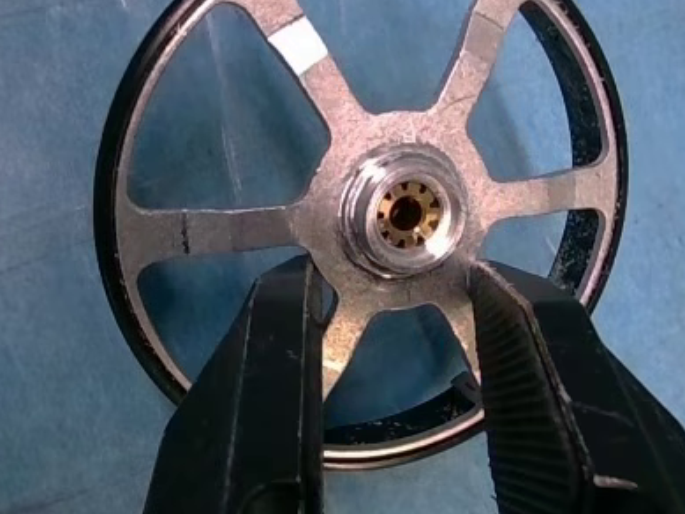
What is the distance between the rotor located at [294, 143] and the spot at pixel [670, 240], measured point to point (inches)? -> ~3.7 inches
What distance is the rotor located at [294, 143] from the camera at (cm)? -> ~12.4 centimetres
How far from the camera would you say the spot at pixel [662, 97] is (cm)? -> ~16.7 centimetres
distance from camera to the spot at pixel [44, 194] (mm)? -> ~105 millimetres
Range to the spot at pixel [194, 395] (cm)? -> ~7.0 centimetres
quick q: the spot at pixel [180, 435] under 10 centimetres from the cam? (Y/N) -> Y
